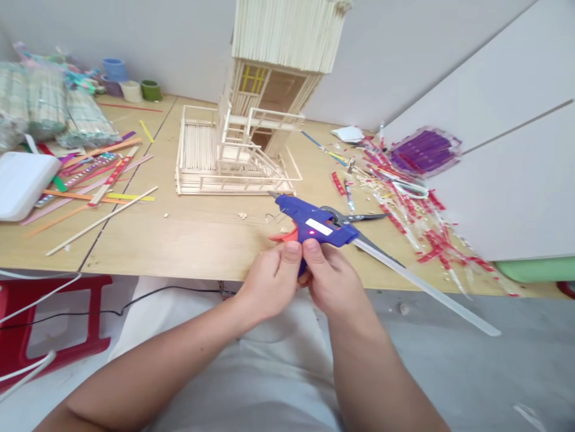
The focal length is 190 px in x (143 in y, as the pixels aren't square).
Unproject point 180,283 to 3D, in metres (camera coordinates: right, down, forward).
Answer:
(-0.207, 0.178, 0.332)

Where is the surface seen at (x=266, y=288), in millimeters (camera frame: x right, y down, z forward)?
(-21, 96, 190)

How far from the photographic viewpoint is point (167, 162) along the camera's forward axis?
0.33 m

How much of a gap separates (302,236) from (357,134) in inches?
24.67

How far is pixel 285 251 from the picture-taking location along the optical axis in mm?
203

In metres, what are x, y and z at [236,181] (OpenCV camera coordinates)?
(-0.099, -0.091, 0.362)

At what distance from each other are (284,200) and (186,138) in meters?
0.33

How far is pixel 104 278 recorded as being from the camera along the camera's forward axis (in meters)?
0.61

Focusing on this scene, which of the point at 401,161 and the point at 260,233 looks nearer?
the point at 260,233

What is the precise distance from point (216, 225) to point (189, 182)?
4.85 inches

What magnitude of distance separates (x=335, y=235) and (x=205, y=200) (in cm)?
23.0

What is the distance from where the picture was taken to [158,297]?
29.6 centimetres

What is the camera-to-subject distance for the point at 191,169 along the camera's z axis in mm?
338

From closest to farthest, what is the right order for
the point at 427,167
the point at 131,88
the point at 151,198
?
1. the point at 151,198
2. the point at 131,88
3. the point at 427,167

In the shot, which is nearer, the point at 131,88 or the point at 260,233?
the point at 260,233

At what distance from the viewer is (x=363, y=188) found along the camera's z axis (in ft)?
1.72

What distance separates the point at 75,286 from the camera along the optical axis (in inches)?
19.16

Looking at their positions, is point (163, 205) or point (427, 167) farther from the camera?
point (427, 167)

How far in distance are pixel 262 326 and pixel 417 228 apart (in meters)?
0.43

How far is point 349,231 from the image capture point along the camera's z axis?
0.21 meters

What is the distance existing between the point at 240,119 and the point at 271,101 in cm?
14.1

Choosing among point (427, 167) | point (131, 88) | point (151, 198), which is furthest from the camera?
point (427, 167)

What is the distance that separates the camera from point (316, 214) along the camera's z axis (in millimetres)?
218
